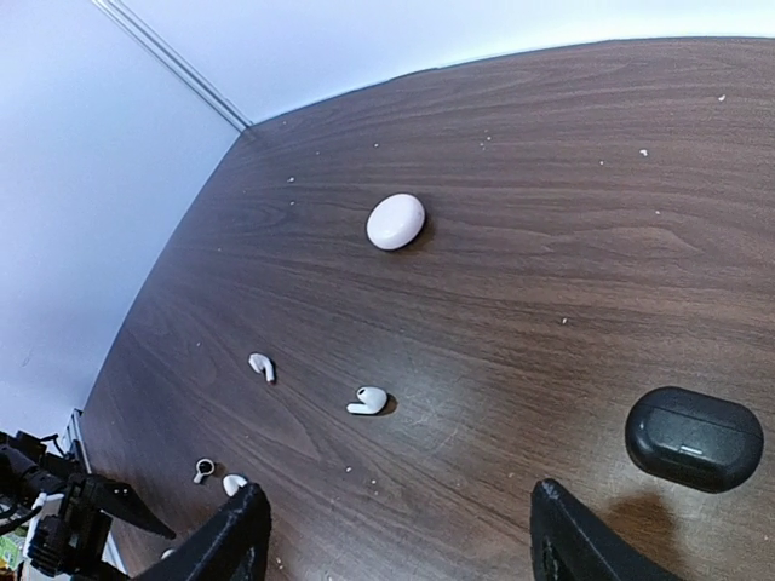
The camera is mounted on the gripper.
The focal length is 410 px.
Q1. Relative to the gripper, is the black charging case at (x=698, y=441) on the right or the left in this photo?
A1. Right.

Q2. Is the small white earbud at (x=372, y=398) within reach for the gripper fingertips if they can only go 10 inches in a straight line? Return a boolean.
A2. True

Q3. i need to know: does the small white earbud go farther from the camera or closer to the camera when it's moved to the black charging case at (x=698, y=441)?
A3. Closer.

